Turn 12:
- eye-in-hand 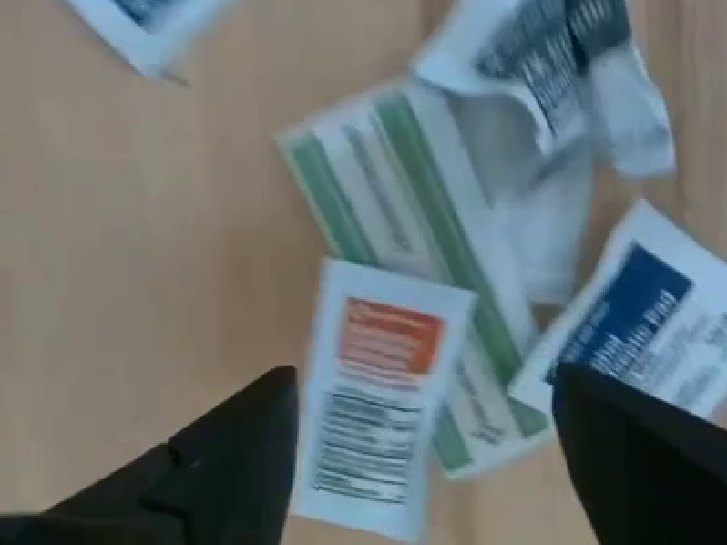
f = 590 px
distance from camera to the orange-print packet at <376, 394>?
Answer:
About 13.5 centimetres
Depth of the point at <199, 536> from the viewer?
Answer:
About 6.1 centimetres
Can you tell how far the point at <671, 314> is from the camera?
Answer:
About 13.3 centimetres
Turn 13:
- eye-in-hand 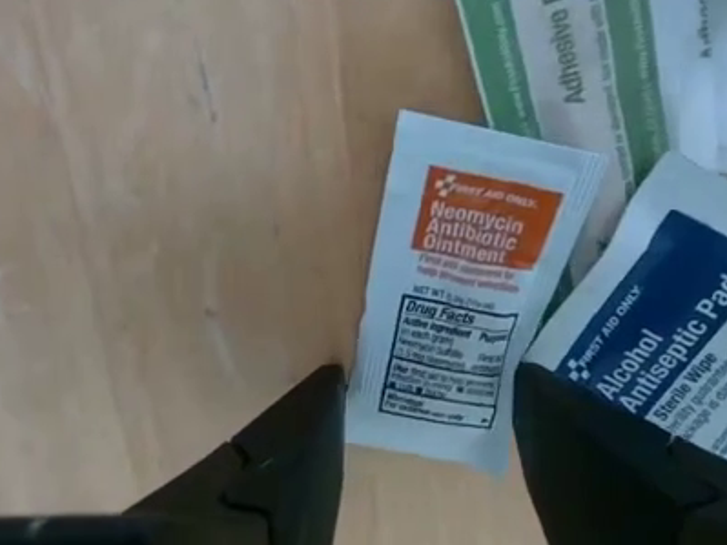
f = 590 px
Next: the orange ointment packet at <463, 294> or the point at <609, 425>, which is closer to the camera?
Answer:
The point at <609, 425>
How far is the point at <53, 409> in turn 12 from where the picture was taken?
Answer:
About 13.5 centimetres
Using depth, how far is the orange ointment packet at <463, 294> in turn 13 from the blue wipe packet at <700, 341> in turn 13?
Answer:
About 4.4 centimetres
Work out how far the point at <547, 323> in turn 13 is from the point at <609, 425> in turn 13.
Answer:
About 2.8 centimetres
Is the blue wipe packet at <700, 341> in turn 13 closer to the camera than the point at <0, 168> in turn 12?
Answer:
Yep
